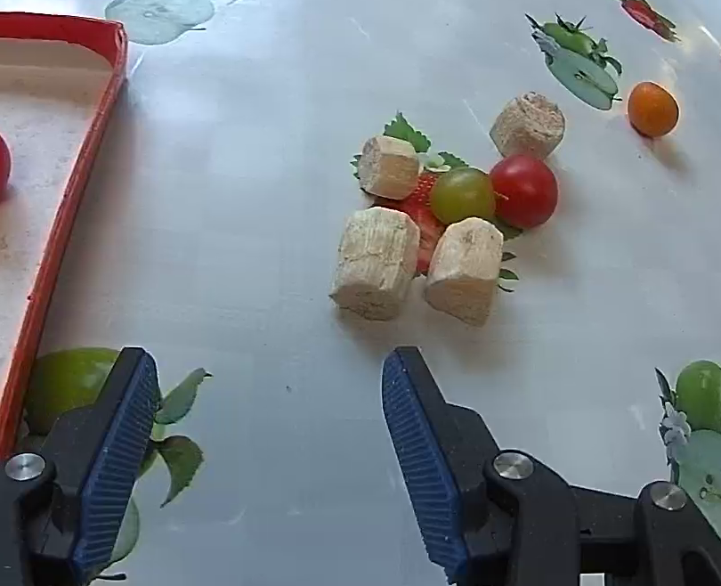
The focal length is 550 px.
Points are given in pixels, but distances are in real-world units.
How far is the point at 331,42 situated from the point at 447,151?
0.294 ft

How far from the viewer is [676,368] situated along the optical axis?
230mm

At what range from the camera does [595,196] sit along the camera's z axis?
267 mm

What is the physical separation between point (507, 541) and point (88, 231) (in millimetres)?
179

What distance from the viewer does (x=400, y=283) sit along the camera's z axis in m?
0.188

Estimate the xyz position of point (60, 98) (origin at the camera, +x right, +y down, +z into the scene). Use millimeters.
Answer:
(-134, -87, 210)

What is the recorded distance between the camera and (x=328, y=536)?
0.537ft

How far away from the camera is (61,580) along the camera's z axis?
62mm

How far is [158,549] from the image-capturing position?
148 millimetres

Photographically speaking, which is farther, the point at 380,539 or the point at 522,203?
the point at 522,203

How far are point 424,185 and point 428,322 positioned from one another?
0.067 meters

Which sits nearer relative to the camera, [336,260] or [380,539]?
[380,539]

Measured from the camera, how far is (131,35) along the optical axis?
243 millimetres

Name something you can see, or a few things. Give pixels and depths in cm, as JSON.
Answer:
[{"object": "smaller chunk", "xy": [387, 166], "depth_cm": 21.4}, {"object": "green grape", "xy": [461, 193], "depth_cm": 21.8}, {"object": "red-rimmed tray", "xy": [61, 220], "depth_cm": 15.7}, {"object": "round chunk", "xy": [528, 124], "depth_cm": 24.0}, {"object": "table", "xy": [279, 61], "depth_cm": 25.6}]

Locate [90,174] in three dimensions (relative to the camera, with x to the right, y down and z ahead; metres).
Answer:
(-0.109, -0.047, 0.200)

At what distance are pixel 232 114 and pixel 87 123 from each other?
6.6cm

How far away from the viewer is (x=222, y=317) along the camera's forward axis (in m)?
0.188
